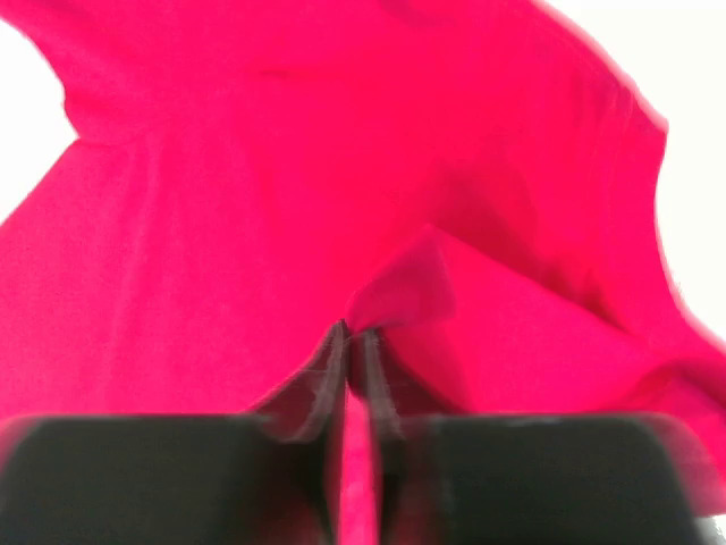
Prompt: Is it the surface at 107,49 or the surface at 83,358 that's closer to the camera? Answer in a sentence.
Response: For the surface at 107,49 versus the surface at 83,358, closer to the camera is the surface at 107,49.

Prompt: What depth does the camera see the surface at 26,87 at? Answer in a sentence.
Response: The surface at 26,87 appears at a camera distance of 271 millimeters.

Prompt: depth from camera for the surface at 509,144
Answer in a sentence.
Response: The range from the camera to the surface at 509,144 is 200 millimeters.

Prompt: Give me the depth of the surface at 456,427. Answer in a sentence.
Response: The surface at 456,427 has a depth from the camera of 34 millimeters.

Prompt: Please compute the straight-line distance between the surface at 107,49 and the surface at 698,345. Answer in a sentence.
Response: As the crow flies, the surface at 107,49 to the surface at 698,345 is 334 millimeters.

